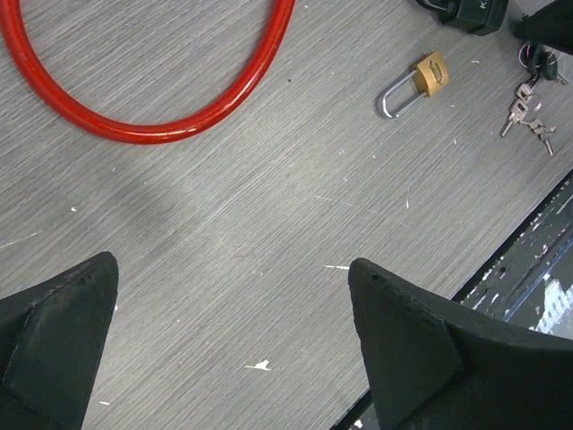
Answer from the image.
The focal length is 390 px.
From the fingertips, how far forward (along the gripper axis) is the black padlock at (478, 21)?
9.9 inches
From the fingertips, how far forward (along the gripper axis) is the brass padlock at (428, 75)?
8.6 inches
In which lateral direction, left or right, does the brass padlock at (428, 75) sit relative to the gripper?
right
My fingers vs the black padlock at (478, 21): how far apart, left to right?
right: 8.1 inches
